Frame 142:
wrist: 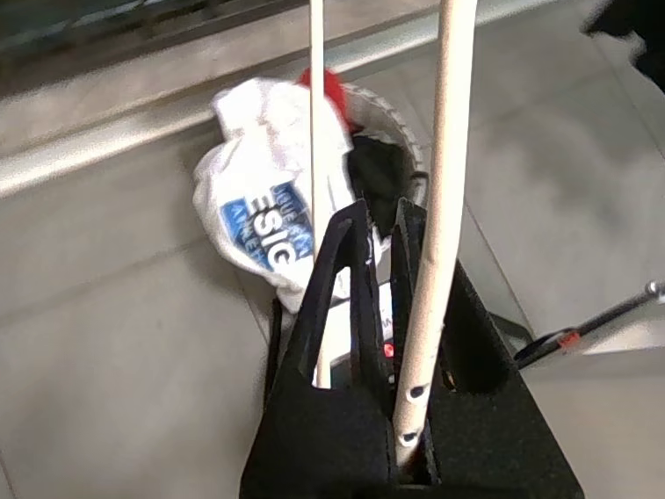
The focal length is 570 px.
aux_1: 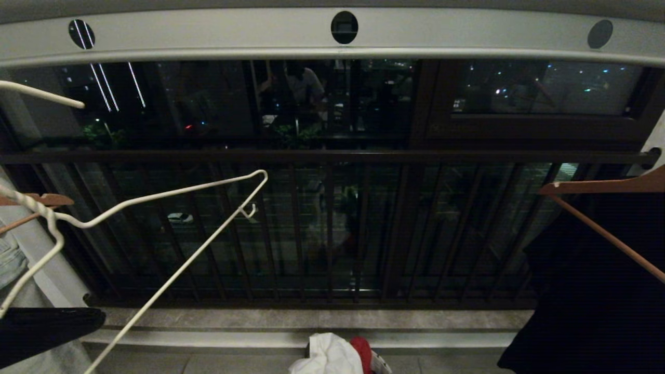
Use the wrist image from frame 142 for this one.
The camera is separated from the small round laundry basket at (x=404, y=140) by 110 centimetres.
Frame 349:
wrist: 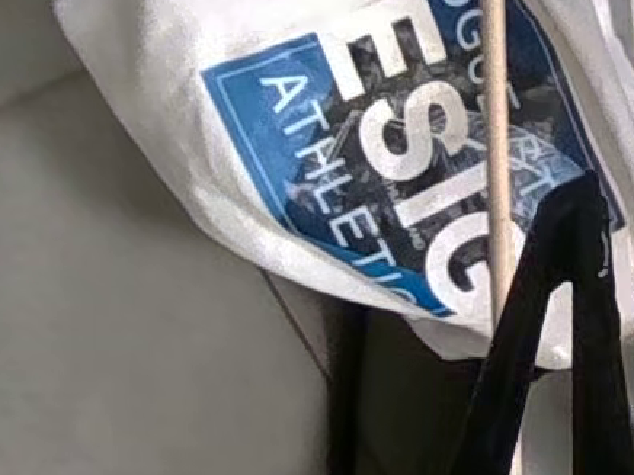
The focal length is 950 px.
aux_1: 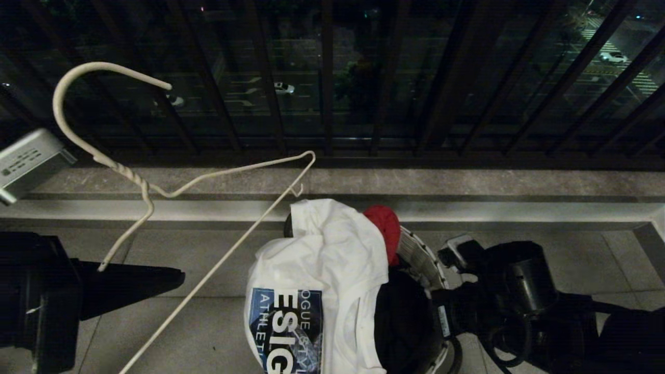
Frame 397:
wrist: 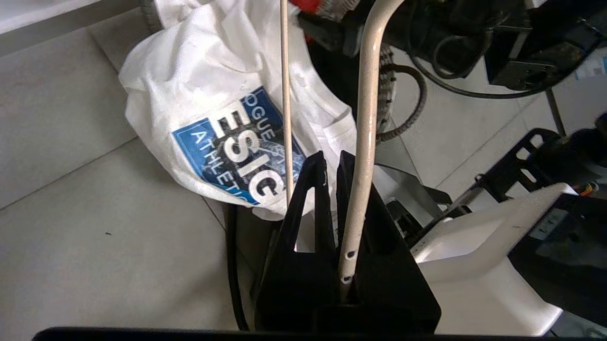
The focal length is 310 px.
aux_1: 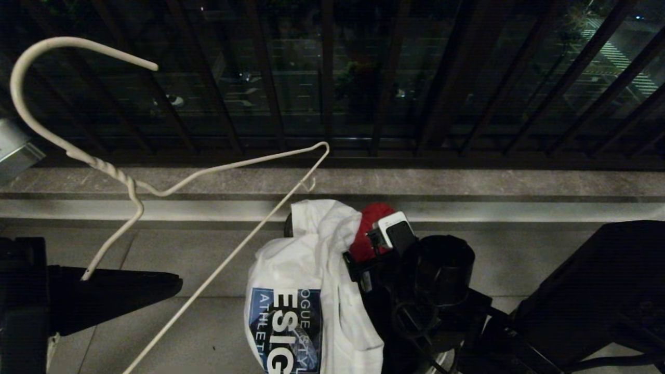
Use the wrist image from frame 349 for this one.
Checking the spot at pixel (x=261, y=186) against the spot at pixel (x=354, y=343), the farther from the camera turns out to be the spot at pixel (x=354, y=343).
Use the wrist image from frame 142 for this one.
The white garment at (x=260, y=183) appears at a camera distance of 99 centimetres.
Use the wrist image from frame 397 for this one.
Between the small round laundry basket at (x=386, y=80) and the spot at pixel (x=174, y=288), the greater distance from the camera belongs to the spot at pixel (x=174, y=288).
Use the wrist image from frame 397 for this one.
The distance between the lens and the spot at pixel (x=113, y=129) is 67 centimetres.
